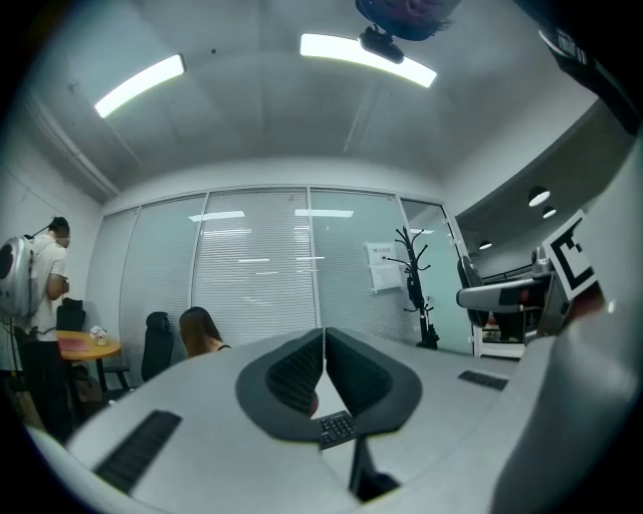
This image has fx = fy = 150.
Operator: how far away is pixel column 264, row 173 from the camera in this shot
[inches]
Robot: 57.6 in
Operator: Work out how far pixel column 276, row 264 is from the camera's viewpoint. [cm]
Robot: 122.6 cm
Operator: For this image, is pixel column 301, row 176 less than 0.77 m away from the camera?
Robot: Nope
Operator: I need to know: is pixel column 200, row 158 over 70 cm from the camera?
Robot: Yep
